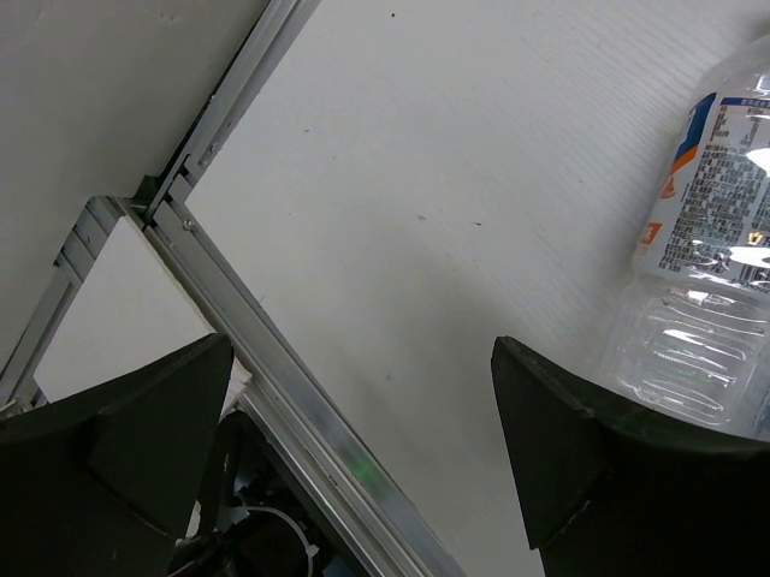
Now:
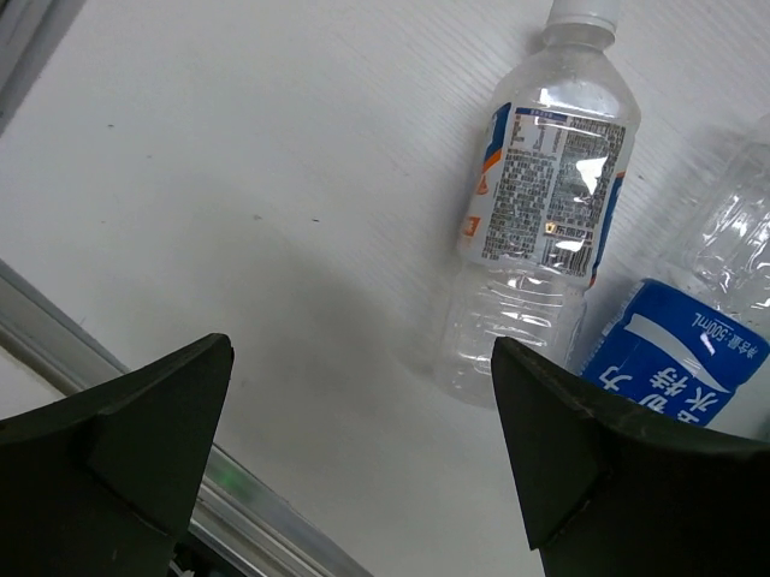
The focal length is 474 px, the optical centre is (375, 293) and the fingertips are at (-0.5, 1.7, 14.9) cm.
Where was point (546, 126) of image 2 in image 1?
[762, 119]
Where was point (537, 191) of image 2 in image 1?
[740, 195]
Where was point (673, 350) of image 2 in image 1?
out of view
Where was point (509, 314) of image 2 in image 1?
[688, 337]
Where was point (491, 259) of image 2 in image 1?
[671, 270]
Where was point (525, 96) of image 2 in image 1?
[736, 84]
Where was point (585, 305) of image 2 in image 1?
out of view
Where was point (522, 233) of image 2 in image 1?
[715, 243]
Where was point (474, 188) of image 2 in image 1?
[659, 192]
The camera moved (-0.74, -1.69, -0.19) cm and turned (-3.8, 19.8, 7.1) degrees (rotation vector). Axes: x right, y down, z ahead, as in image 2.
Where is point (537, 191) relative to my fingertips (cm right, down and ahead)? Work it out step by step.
In image 1: (740, 195)
Lens distortion: small
Without the rotation = (740, 195) rotated by (3.8, -19.8, -7.1) degrees = (518, 152)
Disparity in y = 152 − 191 = -39 px
Pixels from centre = 152 − 293 = -141 px
Depth = (focal length × move down − pixels from centre × move ahead) / disparity = (474 × (-1.69) − (-141) × (-0.19)) / (-39) = (-801.06 − 26.79) / (-39) = -827.85 / (-39) = 21.2 cm
Right of the camera = (x − centre x) × depth / focal length = (537 − 375) × 21.2 / 474 = 7.2 cm
Down from the camera = (y − centre y) × depth / focal length = (191 − 293) × 21.2 / 474 = -4.6 cm
Offset = (right, down, depth) − fingertips = (7.2, -4.6, 21.2) − (-0.5, 1.7, 14.9) = (7.7, -6.3, 6.3) cm
Would closing now pinch that exact spot? no
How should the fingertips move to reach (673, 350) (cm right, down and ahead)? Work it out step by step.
In image 1: out of view, so can't triangulate
Estimated depth ≈ 21.3 cm
Right of the camera = (x − centre x) × depth / focal length = (673 − 375) × 21.3 / 474 = 13.4 cm
Down from the camera = (y − centre y) × depth / focal length = (350 − 293) × 21.3 / 474 = 2.6 cm
Offset = (right, down, depth) − fingertips = (13.4, 2.6, 21.3) − (-0.5, 1.7, 14.9) = (13.9, 0.9, 6.4) cm
Would closing now pinch that exact spot? no
